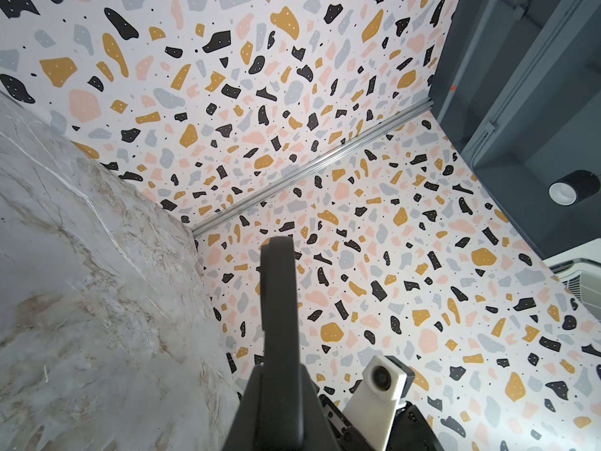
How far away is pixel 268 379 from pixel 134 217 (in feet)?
2.018

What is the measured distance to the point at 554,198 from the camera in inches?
73.47

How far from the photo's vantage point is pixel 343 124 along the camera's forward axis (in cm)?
85.1

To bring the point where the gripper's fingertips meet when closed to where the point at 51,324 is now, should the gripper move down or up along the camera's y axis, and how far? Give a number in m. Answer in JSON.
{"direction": "down", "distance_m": 0.057}

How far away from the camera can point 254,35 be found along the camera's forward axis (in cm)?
51.5

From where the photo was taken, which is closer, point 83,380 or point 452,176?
point 83,380

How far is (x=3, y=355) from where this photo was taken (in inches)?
8.57

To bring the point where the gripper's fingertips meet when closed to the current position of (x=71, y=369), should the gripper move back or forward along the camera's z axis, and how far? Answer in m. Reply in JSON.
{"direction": "forward", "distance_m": 0.183}

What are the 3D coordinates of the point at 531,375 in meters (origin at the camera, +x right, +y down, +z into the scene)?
(0.580, 0.357, 0.685)

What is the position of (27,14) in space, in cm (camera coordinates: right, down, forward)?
(-38.8, -28.1, 33.7)

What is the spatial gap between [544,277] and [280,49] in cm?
90.7

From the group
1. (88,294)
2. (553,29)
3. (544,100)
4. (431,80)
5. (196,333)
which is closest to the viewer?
(88,294)

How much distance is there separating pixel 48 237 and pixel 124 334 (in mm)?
173

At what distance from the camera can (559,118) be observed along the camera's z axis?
250.3 cm

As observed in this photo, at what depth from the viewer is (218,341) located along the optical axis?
2.204ft

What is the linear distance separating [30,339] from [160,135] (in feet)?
1.480

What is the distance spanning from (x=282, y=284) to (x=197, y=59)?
561mm

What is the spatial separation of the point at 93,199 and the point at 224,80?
1.153 feet

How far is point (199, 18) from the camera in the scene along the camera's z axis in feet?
1.474

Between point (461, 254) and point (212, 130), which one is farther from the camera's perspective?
point (461, 254)

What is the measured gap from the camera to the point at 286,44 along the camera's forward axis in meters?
0.562

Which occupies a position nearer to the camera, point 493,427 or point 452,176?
point 493,427

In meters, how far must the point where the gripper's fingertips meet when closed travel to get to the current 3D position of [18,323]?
0.337

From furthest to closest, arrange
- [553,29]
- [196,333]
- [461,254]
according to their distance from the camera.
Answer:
1. [553,29]
2. [461,254]
3. [196,333]

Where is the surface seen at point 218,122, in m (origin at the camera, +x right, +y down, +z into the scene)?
(-0.208, -0.237, 0.621)

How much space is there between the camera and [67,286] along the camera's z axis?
31.6cm

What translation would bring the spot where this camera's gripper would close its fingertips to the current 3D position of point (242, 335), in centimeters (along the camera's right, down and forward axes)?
(-17.7, 26.8, 67.7)
